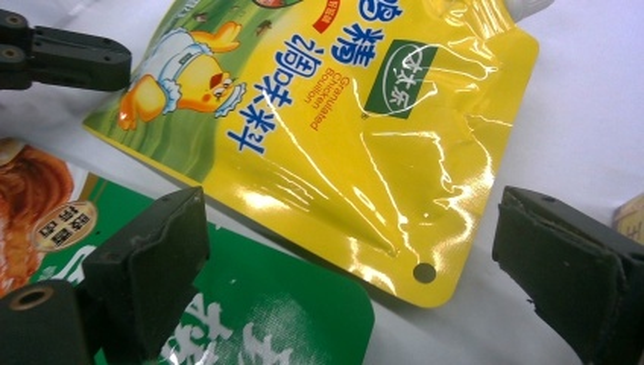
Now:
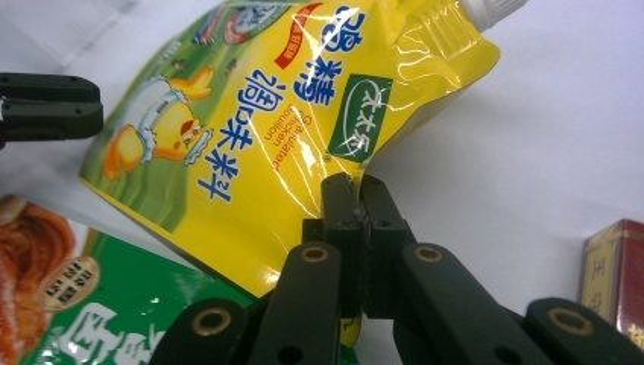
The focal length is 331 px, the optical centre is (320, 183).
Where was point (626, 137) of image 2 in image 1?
out of view
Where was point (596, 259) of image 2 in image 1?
[629, 225]
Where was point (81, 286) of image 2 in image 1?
[76, 229]
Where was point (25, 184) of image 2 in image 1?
[24, 129]
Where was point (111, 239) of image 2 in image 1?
[111, 185]
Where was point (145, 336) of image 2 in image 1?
hidden
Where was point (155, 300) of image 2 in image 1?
hidden
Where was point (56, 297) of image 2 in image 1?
[50, 238]
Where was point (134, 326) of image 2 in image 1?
hidden
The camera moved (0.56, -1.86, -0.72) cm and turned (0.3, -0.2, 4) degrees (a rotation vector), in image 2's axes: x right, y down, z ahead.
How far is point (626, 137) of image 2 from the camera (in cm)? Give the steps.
In image 1: out of view, so can't triangulate
Depth by eye ≈ 13.5 cm
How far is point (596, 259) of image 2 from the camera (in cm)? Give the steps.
In image 1: (629, 225)
Lens distortion: small
Without the rotation = (629, 225) rotated by (-0.3, 0.2, -4) degrees = (634, 205)
Shift in y = 205 − 259 = -54 px
Pixels from centre = 205 − 183 = 22 px
Depth = (focal length × move down − pixels from centre × move ahead) ÷ shift = (331 × (-1.86) − 22 × (-0.72)) ÷ (-54) = (-615.66 − (-15.84)) ÷ (-54) = -599.82 ÷ (-54) = 11.1 cm
